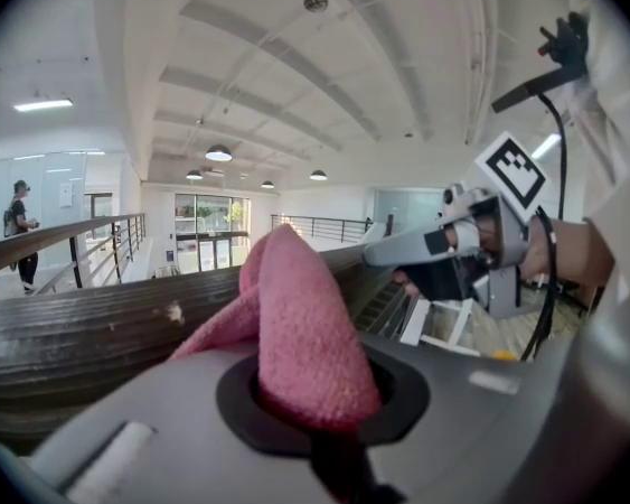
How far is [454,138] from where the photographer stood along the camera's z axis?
3.145 m

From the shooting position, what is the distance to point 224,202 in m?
6.888

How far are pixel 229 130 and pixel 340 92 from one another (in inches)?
122.66

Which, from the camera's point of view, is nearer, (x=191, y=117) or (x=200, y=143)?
(x=191, y=117)

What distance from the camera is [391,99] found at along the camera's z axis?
2.599m

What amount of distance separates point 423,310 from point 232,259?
26.242 feet

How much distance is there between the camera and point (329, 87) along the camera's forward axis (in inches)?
96.48

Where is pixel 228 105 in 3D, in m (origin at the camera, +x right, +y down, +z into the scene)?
(-1.722, -2.914, 2.460)

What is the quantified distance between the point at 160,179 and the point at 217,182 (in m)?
2.264

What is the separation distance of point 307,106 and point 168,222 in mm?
6135

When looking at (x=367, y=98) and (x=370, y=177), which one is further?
(x=370, y=177)

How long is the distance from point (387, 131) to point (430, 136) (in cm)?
121.0

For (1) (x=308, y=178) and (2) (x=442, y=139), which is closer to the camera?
(2) (x=442, y=139)

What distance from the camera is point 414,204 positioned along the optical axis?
5743 millimetres

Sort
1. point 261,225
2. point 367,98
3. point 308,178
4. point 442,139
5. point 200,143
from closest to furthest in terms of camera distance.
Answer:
point 367,98 → point 442,139 → point 200,143 → point 308,178 → point 261,225

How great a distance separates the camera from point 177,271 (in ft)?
18.090

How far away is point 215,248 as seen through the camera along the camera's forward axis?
6.956m

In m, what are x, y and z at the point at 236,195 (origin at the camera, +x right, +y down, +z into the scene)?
(-3.622, -2.602, 7.103)

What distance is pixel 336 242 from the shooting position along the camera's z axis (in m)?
6.367

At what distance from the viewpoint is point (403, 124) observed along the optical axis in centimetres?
351.7

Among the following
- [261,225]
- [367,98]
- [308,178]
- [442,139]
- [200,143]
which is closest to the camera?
[367,98]

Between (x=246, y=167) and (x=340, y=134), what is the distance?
402.1 cm

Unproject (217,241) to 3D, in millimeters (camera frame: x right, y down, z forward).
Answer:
(-4422, -458, 6996)
